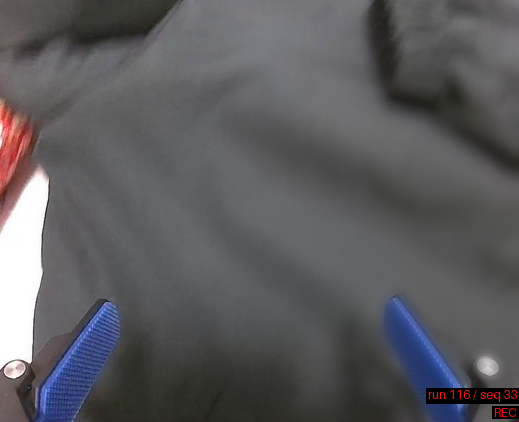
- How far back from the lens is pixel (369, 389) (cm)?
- 13.6 cm.
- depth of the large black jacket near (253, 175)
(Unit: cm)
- 17.4 cm.
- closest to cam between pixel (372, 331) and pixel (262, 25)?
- Pixel (372, 331).
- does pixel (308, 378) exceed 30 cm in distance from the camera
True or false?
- False.
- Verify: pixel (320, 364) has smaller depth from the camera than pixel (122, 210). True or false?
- True.
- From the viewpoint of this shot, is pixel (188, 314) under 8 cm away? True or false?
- False.
